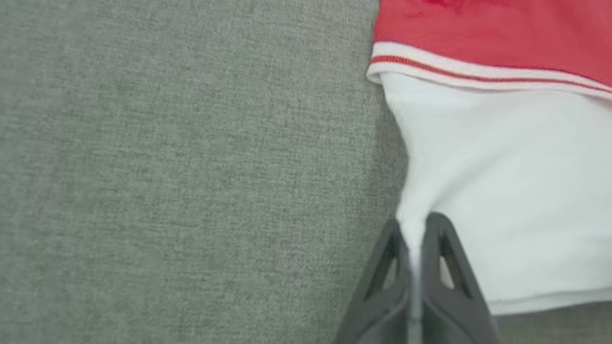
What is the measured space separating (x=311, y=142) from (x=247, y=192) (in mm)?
28

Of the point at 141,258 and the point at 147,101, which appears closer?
the point at 141,258

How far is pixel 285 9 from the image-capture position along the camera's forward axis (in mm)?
194

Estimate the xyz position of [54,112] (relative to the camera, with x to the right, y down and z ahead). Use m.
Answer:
(-0.073, -0.018, 0.157)

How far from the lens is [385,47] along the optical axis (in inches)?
7.15

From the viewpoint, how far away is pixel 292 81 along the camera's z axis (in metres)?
0.174

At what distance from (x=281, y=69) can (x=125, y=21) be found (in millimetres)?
55

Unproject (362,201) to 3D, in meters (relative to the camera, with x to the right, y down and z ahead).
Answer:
(0.017, 0.009, 0.150)

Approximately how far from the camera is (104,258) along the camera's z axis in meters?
0.134

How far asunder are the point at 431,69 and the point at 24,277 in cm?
13.9

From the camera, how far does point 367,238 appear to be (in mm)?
143

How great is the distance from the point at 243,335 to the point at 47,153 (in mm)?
77

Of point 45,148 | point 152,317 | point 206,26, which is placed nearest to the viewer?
point 152,317

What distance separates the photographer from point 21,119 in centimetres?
15.5

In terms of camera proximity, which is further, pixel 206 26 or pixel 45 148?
pixel 206 26

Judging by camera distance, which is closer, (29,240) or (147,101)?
(29,240)

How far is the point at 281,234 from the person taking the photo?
0.468 ft

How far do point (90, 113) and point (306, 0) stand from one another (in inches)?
3.64

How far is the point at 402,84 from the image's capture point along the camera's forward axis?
17.2cm

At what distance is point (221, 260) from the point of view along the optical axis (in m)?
0.137

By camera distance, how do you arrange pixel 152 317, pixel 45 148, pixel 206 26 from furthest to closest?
pixel 206 26, pixel 45 148, pixel 152 317

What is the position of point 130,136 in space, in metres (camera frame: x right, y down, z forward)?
(-0.051, -0.010, 0.155)

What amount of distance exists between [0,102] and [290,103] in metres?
0.084
